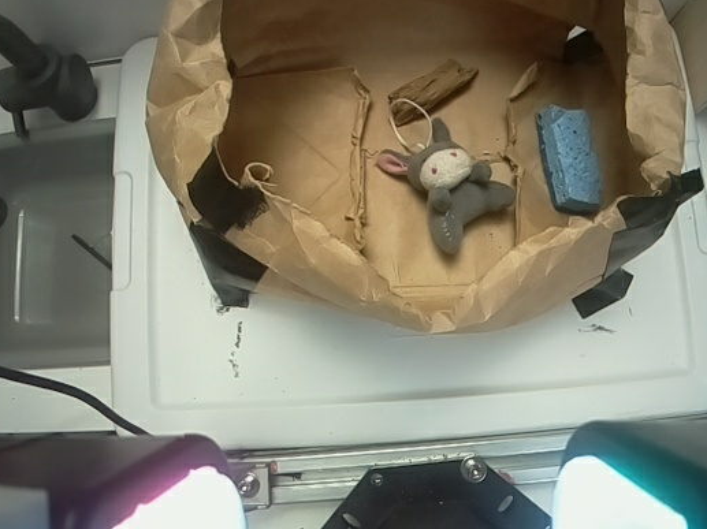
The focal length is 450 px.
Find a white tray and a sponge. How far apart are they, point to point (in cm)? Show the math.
White tray: at (417, 376), depth ≈ 27.2 cm
Sponge: at (570, 157), depth ≈ 26.3 cm
Gap in the image plane ≈ 15.9 cm
Depth gap = 27.2 − 26.3 = 0.9 cm
Total distance = √(gap in the image plane² + depth gap²) = √(15.9² + 0.9²) = 15.9 cm
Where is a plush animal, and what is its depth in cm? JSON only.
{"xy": [449, 179], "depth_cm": 25.5}
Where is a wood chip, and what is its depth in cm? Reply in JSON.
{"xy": [434, 84], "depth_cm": 28.0}
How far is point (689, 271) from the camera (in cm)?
28.1
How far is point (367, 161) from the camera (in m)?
0.28
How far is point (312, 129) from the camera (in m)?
0.28
